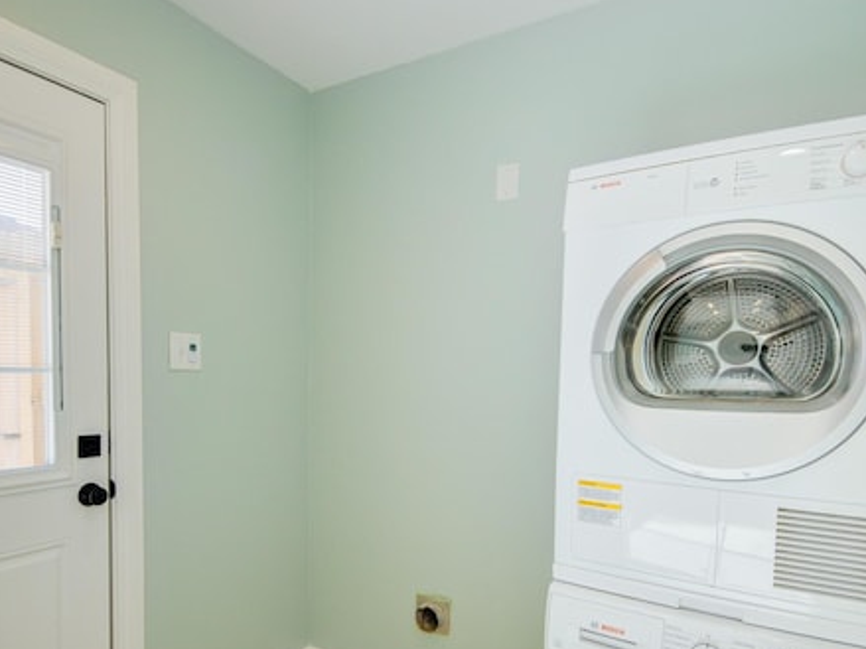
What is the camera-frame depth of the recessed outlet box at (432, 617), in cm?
209.8
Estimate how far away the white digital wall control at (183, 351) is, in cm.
181.2
